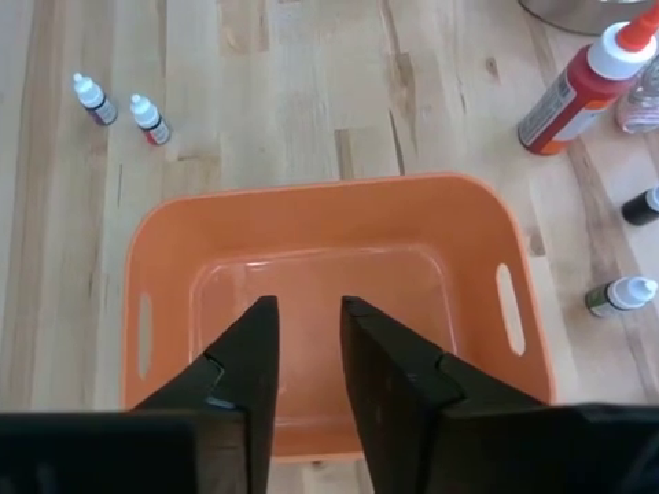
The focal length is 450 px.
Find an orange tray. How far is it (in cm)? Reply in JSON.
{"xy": [404, 242], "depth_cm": 30.0}
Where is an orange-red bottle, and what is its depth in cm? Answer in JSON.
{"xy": [596, 80], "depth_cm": 24.9}
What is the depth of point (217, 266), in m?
0.311
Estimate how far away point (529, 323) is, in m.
0.218
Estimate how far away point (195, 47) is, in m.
0.375
